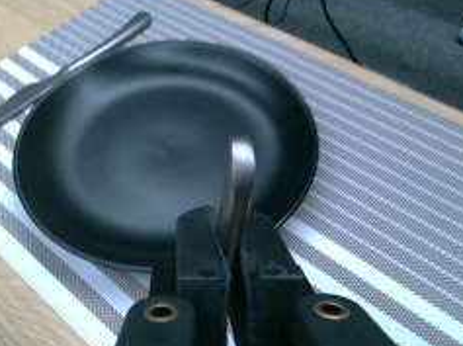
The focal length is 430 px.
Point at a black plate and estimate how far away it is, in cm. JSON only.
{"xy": [120, 157], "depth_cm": 31.5}
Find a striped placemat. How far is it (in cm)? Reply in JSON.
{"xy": [424, 227], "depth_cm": 27.7}
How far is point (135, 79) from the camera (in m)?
0.35
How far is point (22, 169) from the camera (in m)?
0.29
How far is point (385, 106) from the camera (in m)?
0.34
